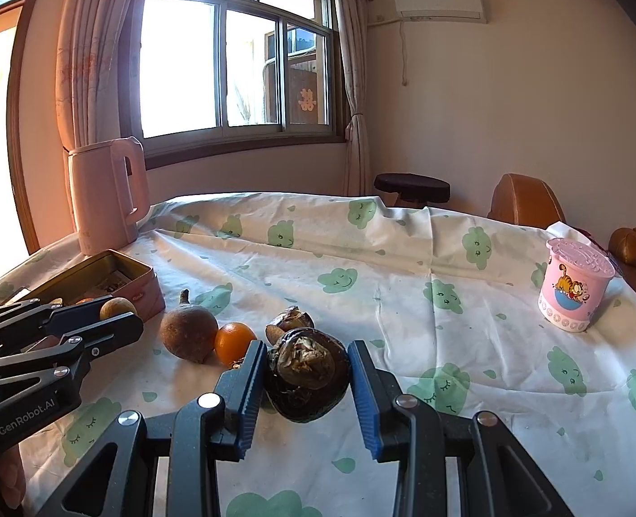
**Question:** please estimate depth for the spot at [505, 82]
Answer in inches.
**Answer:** About 60.1 inches

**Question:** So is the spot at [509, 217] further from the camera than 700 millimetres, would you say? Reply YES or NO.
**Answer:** YES

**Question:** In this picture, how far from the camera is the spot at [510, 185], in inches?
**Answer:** About 43.2 inches

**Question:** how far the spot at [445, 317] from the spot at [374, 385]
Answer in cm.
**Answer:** About 20.3 centimetres

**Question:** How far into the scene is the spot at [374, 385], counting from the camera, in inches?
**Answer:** About 3.3 inches

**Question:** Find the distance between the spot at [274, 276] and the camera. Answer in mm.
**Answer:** About 336 millimetres

